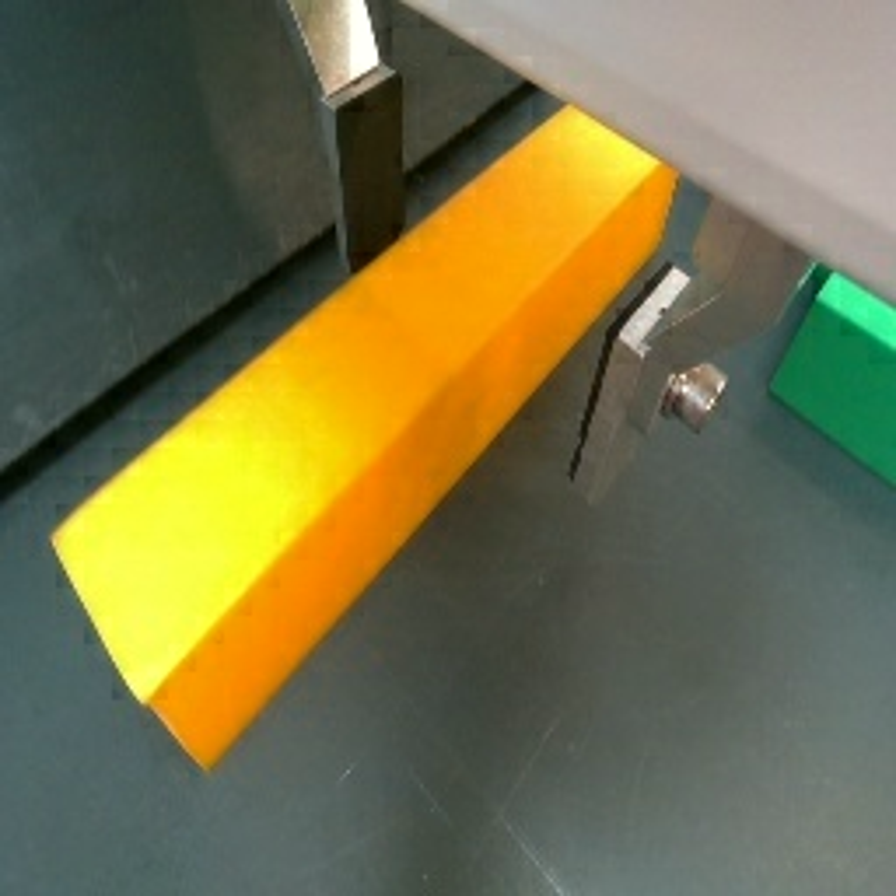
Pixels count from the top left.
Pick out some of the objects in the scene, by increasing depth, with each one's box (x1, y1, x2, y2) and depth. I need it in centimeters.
1. yellow rectangular block: [52, 108, 676, 766], 10.7 cm
2. green block: [770, 273, 896, 486], 15.8 cm

